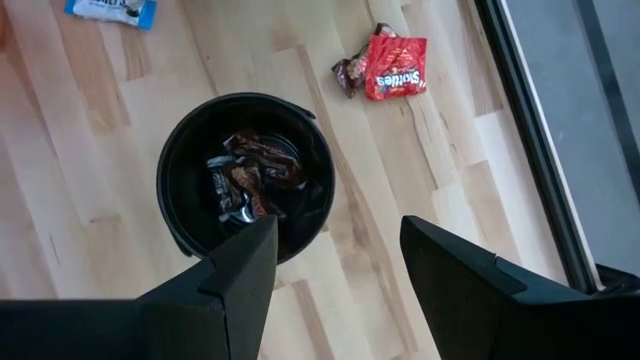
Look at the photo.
If the gripper moved right, as seen from its wrist camera, would that carry it toward the round black plastic cup? -> no
If you number the objects in this photo along a horizontal line so that the round black plastic cup gets a larger number than the red pack, do you start counting from the left or right? -> right
To come at the red pack from its side facing the gripper, should you approach it from its right or left, in the camera's view? -> left
